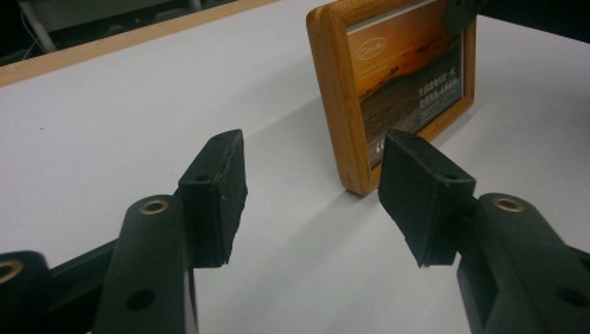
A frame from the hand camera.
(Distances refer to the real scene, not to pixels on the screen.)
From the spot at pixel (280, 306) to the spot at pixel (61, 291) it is 12 cm.
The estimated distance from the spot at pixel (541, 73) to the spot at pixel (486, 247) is 40 cm.
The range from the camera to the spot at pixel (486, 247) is 7 cm.
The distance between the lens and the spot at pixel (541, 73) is 35 cm.
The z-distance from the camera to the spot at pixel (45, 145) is 24 cm.
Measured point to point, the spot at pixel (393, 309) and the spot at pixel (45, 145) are 28 cm apart.
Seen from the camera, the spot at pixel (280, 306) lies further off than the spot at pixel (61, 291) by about 10 cm.
